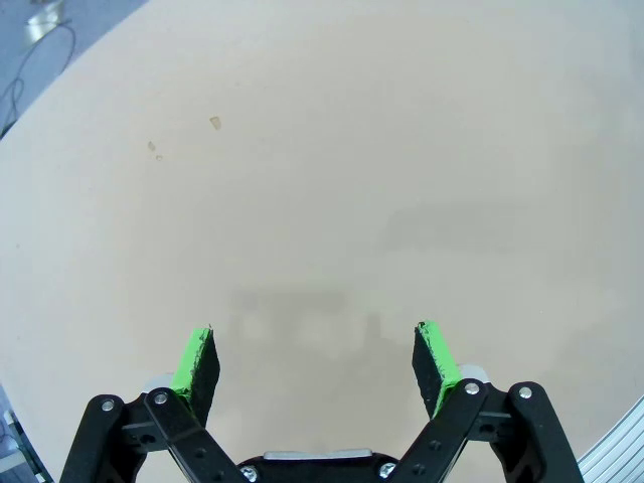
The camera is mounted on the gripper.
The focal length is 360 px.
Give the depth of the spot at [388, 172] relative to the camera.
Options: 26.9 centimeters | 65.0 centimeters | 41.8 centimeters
26.9 centimeters
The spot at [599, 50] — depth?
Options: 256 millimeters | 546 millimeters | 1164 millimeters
256 millimeters
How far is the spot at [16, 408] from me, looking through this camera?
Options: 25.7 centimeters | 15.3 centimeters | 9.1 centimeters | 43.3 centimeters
25.7 centimeters
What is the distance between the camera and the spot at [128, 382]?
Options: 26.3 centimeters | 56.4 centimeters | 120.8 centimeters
26.3 centimeters
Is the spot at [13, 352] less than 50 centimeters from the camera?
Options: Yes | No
Yes
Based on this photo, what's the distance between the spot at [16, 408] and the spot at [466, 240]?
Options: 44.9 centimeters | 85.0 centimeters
44.9 centimeters
